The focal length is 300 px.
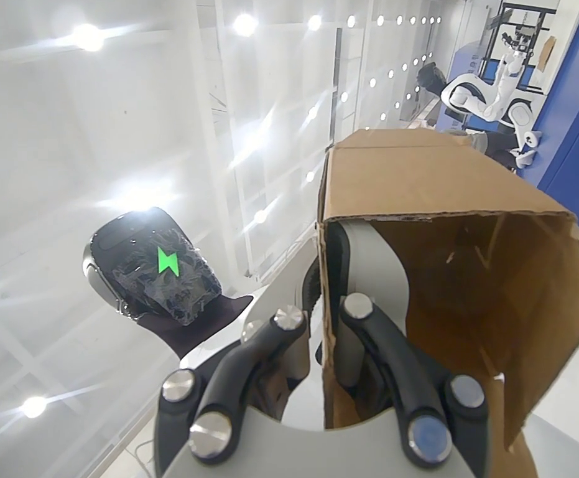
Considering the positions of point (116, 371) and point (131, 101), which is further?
point (116, 371)

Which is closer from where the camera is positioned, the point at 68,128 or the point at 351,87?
the point at 68,128

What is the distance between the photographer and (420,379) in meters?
0.064

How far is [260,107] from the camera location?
4154 mm

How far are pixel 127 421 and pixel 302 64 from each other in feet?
18.231

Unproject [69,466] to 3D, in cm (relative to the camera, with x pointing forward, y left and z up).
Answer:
(333.0, 253.1, -260.5)

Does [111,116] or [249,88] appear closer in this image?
[111,116]

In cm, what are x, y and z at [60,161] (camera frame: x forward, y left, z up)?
(269.6, 206.2, 70.6)

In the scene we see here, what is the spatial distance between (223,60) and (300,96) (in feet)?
4.872

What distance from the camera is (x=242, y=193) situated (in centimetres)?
435.2

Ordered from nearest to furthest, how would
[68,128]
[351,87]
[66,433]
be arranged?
[68,128], [66,433], [351,87]

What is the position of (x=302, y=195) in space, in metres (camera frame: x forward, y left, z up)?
(5.223, -0.290, 0.806)

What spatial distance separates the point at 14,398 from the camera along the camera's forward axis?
2870 millimetres

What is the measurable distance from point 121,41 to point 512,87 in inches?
130.68

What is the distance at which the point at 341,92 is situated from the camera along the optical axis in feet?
17.360

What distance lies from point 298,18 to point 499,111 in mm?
3541

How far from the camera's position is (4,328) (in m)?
2.705

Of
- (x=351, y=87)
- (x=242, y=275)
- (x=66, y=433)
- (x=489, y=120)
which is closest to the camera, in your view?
(x=489, y=120)

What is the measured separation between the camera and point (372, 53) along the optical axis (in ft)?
18.447

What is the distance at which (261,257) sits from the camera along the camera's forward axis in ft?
16.073

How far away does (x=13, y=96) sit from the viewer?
2.332 meters

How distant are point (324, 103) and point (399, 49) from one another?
2.781m

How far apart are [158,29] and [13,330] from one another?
3225 mm
